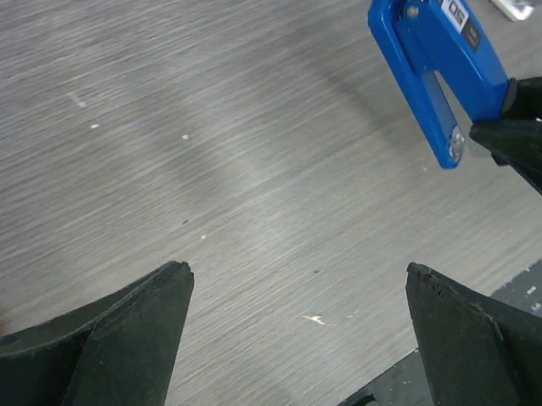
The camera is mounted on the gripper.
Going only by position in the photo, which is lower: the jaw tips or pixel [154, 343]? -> Pixel [154, 343]
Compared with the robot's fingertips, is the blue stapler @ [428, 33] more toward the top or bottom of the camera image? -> Top
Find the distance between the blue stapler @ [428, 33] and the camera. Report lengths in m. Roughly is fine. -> 0.18m
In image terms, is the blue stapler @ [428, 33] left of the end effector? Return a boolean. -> False
